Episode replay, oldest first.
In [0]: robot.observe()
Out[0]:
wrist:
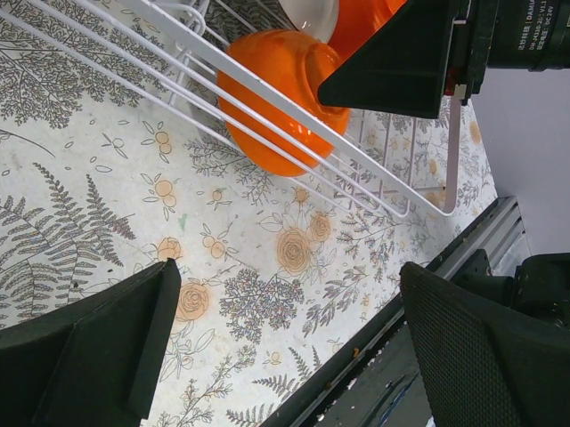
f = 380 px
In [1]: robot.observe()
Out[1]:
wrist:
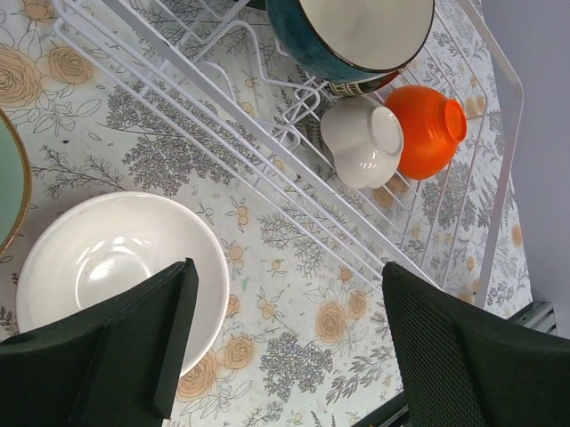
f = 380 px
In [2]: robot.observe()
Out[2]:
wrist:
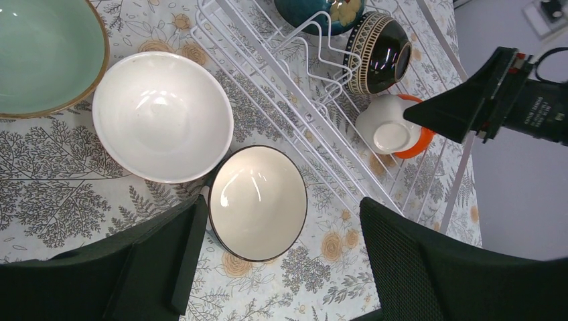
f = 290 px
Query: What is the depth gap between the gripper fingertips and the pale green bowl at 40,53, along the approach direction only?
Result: approximately 15.0 centimetres
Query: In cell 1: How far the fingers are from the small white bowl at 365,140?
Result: approximately 23.0 centimetres
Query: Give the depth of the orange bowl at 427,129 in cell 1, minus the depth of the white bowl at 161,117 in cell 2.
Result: 11.8 centimetres
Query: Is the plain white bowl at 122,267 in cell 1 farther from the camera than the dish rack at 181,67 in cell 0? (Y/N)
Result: Y
